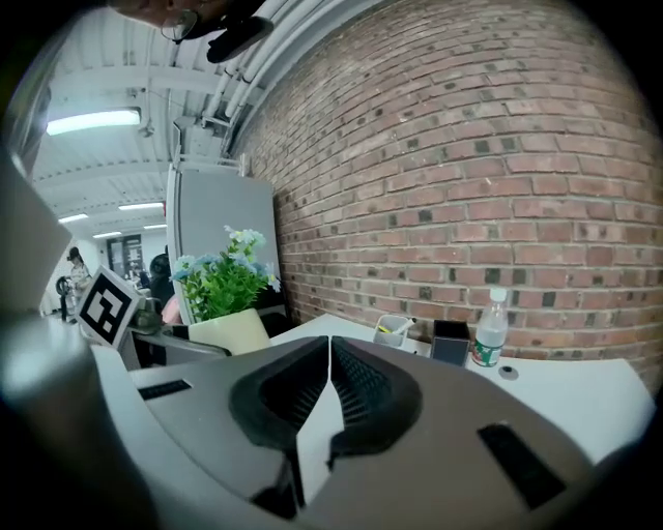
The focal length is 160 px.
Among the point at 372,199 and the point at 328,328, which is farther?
the point at 328,328

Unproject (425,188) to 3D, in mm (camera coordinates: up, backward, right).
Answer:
(216, -397, 277)

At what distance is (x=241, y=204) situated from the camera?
72.7 cm

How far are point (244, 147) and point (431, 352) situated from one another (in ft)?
7.098

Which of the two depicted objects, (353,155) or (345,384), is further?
(353,155)

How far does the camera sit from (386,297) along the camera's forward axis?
53.6 centimetres

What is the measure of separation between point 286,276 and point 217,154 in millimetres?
2231

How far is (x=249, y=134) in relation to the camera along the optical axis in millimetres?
1253

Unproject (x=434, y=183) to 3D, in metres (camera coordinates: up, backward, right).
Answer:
(0.226, -0.376, 0.297)

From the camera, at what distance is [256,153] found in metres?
1.141

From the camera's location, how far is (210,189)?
604 mm

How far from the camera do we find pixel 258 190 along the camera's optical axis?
79.3 centimetres

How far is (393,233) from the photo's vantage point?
0.490m

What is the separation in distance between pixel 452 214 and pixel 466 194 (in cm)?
7.1

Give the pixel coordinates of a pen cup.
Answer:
[393,331]

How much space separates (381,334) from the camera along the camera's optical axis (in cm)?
44.2

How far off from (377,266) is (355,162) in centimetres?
40.9

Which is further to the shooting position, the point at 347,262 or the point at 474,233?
the point at 347,262

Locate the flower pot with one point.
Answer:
[227,329]
